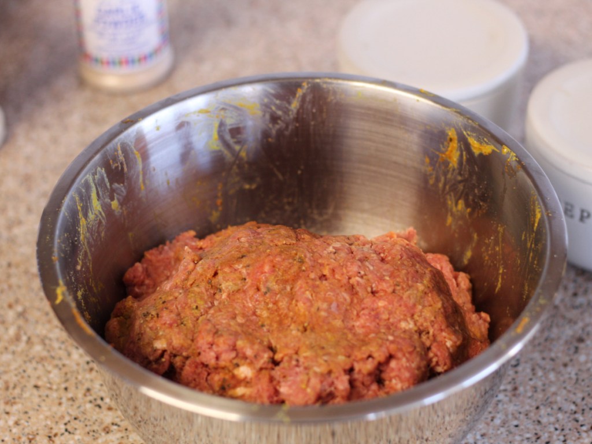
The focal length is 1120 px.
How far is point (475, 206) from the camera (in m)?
0.58
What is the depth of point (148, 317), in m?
0.53
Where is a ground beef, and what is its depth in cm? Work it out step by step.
Location: (298, 314)
Endpoints: (114, 311), (487, 319)
Apparent size = √((487 - 114)² + (319 - 311)²) = 373 px
Real size ≈ 17.4 cm
Depth = focal length · real size / apparent size = 1120 · 17.4 / 373 = 52.2 cm
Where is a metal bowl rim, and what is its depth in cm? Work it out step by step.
Location: (306, 413)
Endpoints: (44, 289), (559, 281)
Apparent size = √((559 - 44)² + (289 - 281)²) = 515 px
Real size ≈ 21.1 cm
Depth = focal length · real size / apparent size = 1120 · 21.1 / 515 = 45.9 cm
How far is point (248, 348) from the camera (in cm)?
50.1
